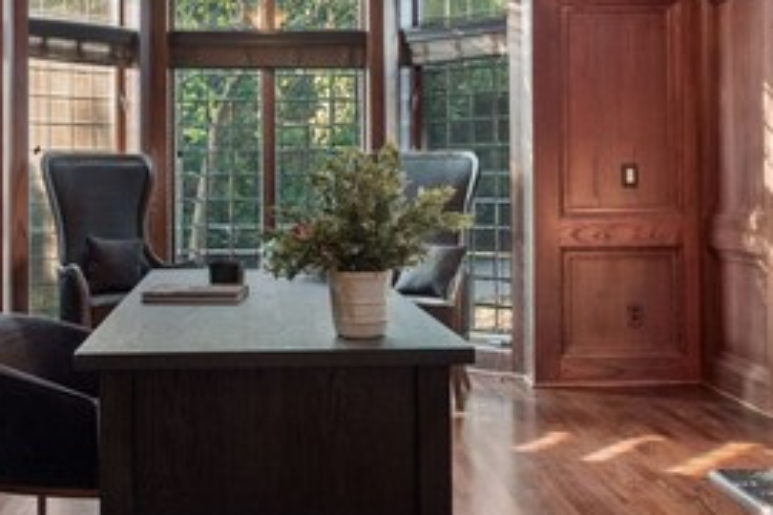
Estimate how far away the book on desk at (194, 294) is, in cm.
313.3
